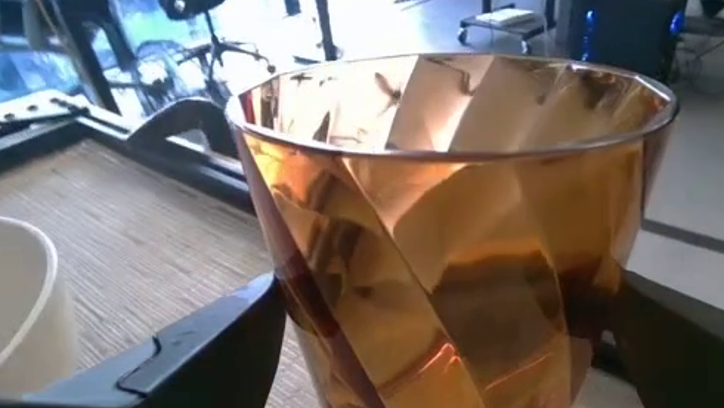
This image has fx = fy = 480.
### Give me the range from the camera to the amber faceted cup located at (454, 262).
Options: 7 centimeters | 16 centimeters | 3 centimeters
7 centimeters

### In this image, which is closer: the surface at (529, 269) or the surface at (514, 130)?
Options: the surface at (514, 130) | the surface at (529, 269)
the surface at (529, 269)

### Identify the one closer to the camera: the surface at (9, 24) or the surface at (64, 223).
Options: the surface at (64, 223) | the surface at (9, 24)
the surface at (64, 223)

